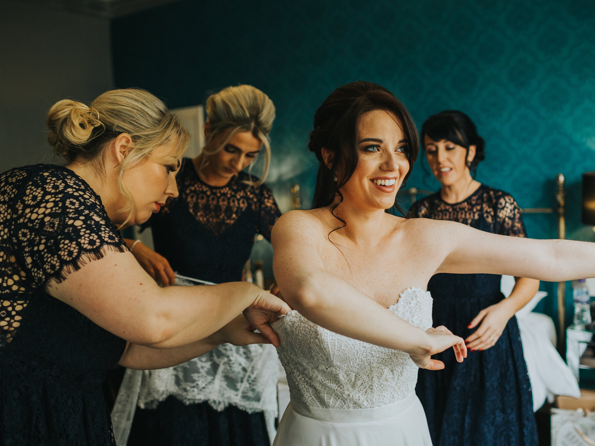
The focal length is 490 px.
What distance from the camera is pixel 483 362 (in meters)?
2.16

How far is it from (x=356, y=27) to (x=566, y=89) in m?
1.69

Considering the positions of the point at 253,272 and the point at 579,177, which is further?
the point at 253,272

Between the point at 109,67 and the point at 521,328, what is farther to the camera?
the point at 109,67

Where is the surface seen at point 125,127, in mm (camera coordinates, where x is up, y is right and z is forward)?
(248, -447, 1272)

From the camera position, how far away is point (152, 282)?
1028 mm

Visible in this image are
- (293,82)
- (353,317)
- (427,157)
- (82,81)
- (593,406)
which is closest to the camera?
(353,317)

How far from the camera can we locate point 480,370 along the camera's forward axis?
7.11 ft

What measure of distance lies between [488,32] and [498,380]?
98.5 inches

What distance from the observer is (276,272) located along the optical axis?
1.21m

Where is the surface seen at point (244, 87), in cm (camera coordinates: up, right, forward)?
(60, -23, 214)

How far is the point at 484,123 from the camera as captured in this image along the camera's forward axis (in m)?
3.57

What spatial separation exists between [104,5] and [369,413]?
213 inches

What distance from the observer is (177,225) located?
210cm

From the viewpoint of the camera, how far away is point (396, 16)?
12.6ft

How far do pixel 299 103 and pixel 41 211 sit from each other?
3592 millimetres

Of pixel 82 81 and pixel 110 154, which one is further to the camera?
pixel 82 81

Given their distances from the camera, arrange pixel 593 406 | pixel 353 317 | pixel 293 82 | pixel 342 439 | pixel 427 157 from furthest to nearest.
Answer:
pixel 293 82
pixel 593 406
pixel 427 157
pixel 342 439
pixel 353 317

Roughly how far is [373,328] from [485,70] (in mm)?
3034

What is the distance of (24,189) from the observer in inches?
41.0

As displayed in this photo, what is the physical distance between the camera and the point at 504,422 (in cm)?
213

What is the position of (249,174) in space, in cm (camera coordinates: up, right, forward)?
(22, -22, 224)

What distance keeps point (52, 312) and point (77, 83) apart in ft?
15.7
